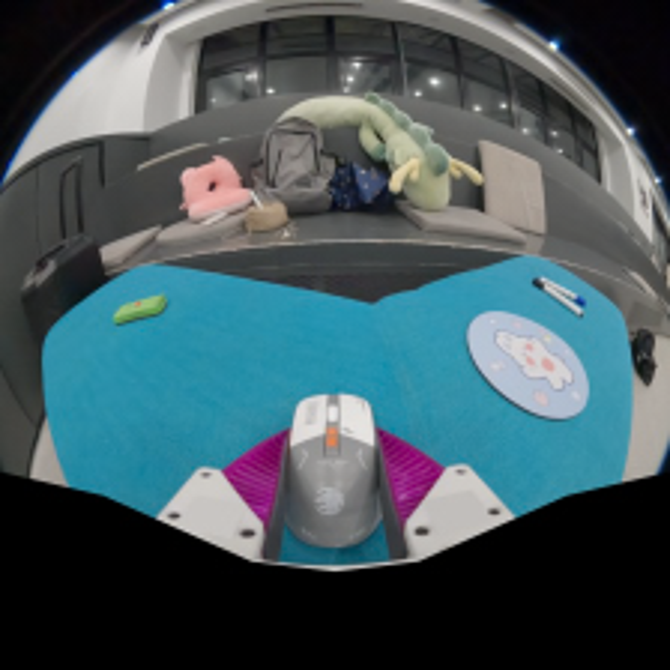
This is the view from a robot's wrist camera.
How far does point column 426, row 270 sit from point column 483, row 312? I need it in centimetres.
37.8 cm

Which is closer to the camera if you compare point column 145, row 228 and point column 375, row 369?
point column 375, row 369

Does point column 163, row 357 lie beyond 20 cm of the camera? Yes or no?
yes

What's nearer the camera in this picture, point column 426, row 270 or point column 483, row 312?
point column 483, row 312

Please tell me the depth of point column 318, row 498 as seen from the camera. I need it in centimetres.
10.5 cm

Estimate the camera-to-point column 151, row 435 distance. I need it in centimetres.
18.7 cm

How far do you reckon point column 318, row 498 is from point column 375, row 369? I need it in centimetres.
17.1 cm

